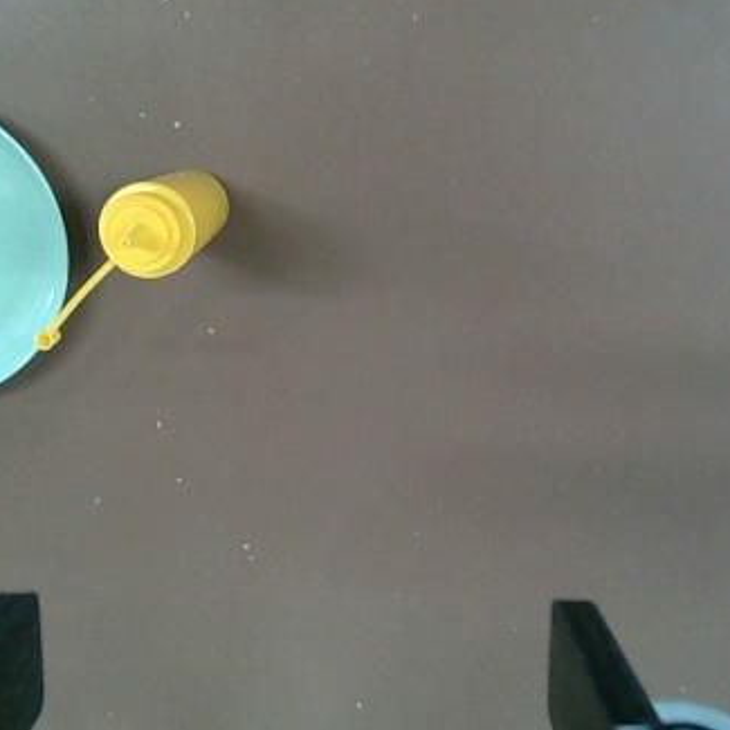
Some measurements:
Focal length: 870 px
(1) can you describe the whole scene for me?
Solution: it's a view down onto a mostly empty brown-grey surface dotted with small white specks. a yellow squeeze bottle with its cap hanging off on a strap stands by a turquoise dish on the left. dark gripper fingers poke in at the bottom corners, with a bit of something light blue at the lower right.
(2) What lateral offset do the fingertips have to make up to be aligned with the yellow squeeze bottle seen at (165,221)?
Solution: left by 0.080 m
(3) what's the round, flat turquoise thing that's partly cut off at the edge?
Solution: looks like a plate or dish
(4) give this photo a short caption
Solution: yellow squeeze bottle on a brown-grey surface
